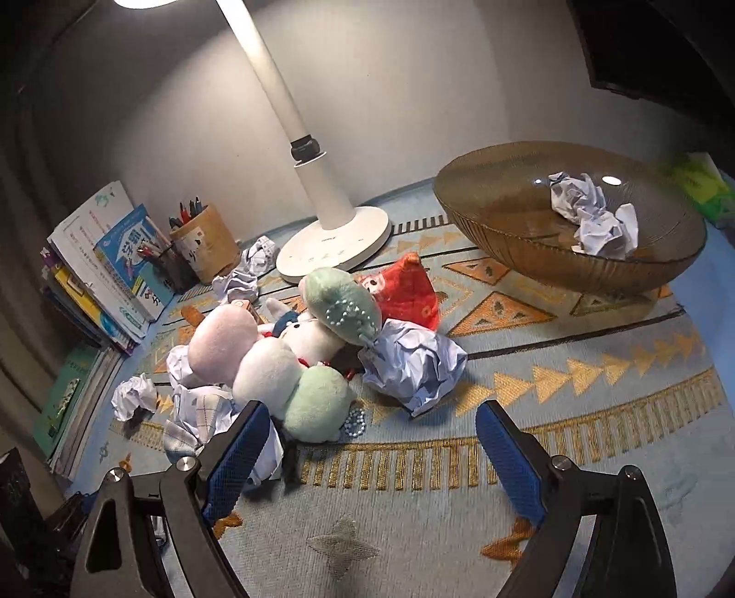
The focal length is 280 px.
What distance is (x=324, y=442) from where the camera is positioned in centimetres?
18.1

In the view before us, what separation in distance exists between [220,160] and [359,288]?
42.1 cm

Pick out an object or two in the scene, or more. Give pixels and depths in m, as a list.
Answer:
- big ball (414, 364): 0.158 m
- brown bowl (506, 216): 0.283 m
- red toy (409, 295): 0.179 m

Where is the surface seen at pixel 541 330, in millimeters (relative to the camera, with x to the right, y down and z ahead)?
(125, 3, 181)

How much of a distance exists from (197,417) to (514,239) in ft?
0.841

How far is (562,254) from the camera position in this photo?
4.90 inches

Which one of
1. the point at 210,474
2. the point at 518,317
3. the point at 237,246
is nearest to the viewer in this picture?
the point at 210,474

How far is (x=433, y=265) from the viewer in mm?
272

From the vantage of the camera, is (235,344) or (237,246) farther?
(237,246)

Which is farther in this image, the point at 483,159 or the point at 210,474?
the point at 483,159

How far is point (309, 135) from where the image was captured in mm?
289

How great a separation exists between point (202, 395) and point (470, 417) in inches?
7.89

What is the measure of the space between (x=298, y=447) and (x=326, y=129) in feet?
1.307

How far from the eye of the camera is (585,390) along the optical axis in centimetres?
13.8

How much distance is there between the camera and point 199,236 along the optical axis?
0.388 meters

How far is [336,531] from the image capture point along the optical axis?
0.135 meters

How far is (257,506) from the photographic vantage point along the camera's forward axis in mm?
158

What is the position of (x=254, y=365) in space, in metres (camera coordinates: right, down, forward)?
(-0.071, 0.024, 0.162)
